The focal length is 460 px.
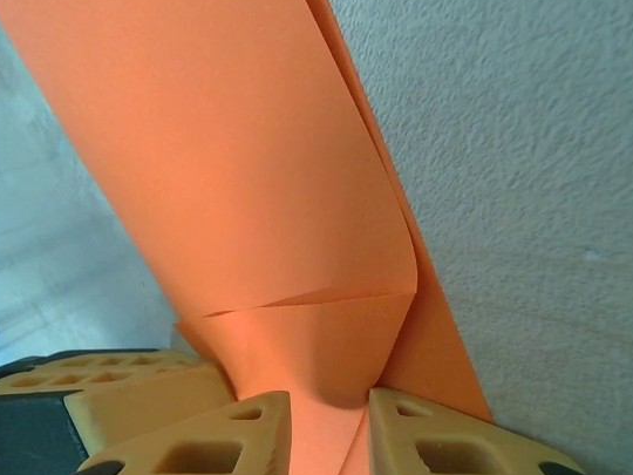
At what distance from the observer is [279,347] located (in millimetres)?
110

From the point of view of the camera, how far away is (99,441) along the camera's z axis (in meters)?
0.114

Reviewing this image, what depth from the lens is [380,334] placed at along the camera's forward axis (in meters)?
0.082

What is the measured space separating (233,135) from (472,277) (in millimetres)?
52

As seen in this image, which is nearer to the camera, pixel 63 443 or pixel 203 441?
pixel 203 441

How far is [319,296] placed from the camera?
9.1 centimetres

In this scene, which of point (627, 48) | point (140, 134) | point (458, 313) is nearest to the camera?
point (627, 48)

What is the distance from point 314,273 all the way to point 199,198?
36 mm

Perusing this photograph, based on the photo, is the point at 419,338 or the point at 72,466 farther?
the point at 72,466

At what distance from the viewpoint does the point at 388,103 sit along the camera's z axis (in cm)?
6.2

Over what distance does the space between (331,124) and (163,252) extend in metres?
0.081

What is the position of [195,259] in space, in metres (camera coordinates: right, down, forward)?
(-0.032, 0.006, 0.122)

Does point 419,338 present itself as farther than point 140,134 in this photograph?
No

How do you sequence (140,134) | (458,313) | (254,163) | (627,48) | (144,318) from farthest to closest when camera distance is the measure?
(144,318), (140,134), (254,163), (458,313), (627,48)

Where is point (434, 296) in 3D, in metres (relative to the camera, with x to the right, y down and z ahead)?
(0.018, 0.009, 0.070)

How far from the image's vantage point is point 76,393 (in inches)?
4.57

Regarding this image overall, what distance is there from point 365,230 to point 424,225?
1.2cm

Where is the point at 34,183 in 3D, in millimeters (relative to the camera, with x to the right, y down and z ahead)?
(-118, -22, 195)

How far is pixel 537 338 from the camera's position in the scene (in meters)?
0.061

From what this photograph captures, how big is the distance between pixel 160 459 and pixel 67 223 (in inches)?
5.84

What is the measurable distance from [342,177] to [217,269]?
2.12 inches

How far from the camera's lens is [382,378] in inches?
3.46

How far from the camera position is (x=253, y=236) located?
0.099 meters
